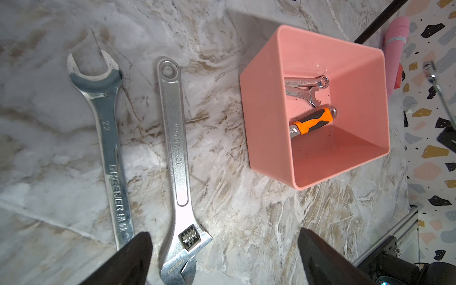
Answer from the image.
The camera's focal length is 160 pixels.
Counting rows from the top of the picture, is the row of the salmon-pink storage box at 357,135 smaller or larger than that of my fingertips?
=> smaller
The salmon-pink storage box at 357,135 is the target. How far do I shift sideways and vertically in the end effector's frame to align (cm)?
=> 23.5 cm right; 2.4 cm down
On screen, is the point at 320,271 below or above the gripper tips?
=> below
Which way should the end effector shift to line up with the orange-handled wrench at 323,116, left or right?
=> right
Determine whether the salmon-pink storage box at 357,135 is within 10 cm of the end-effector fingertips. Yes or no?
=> no
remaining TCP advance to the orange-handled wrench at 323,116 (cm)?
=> 22.0 cm
